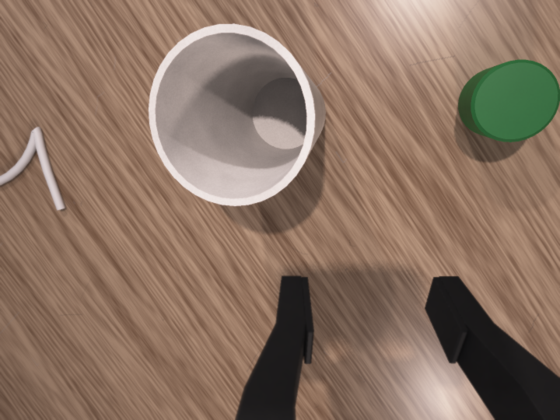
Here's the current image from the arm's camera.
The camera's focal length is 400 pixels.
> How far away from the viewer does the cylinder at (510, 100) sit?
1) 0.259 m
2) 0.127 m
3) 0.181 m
3)
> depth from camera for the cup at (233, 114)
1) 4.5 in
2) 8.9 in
2)
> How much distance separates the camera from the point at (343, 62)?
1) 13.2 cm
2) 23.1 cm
2)
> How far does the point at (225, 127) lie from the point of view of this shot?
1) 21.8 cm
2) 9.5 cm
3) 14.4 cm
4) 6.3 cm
1)
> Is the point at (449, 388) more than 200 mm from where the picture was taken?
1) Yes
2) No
1)
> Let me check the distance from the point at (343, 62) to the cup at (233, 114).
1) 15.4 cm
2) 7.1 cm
2)
